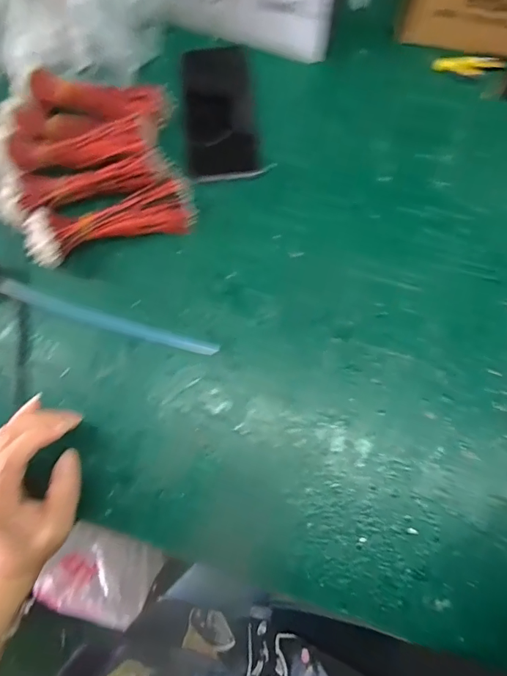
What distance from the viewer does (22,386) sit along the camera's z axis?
0.364 metres

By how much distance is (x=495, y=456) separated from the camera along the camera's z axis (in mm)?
340

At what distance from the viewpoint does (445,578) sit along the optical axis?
316 mm

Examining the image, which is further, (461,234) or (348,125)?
(348,125)

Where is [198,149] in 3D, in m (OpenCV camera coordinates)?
(-0.073, -0.249, 0.567)

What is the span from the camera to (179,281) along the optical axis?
0.393m

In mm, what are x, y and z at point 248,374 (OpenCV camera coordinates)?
(-4, 31, 365)

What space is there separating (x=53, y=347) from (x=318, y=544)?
278 mm

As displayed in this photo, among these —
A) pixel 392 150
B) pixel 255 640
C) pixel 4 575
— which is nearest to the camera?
pixel 4 575

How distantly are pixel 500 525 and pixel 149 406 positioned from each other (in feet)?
0.947

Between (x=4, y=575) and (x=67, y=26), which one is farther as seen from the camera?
(x=67, y=26)

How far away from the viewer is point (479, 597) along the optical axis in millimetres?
308

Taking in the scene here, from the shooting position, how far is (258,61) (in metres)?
0.452

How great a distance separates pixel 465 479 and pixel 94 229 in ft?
1.225

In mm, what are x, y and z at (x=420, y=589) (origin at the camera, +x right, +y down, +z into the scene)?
(123, 185, 315)

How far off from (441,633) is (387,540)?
0.067m

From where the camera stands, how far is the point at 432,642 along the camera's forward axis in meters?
0.301

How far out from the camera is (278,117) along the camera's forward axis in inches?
17.11

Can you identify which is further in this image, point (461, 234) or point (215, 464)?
point (461, 234)

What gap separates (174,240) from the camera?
0.403 metres

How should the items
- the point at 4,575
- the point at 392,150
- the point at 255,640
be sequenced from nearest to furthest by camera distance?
1. the point at 4,575
2. the point at 255,640
3. the point at 392,150

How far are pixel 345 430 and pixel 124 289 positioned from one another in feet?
0.769

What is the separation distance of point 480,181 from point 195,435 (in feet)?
1.159
